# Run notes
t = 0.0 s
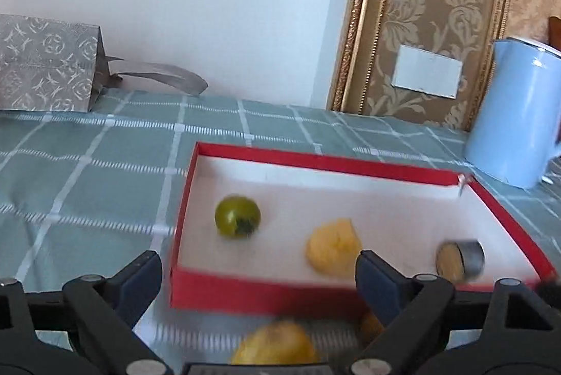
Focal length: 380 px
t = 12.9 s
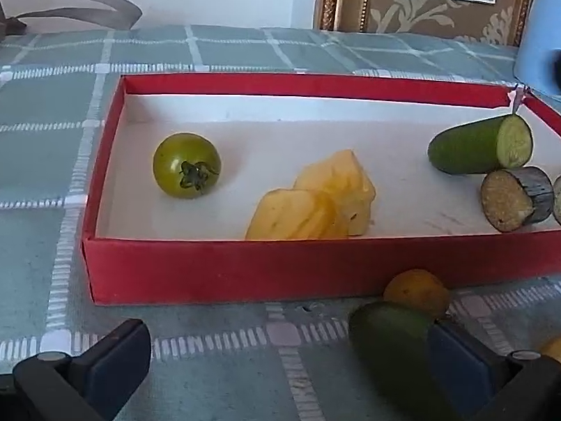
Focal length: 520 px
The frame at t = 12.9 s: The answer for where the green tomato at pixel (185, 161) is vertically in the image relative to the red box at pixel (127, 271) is up.
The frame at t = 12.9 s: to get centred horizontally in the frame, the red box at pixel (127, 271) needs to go right.
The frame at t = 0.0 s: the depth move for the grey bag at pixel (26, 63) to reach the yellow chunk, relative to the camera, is closer
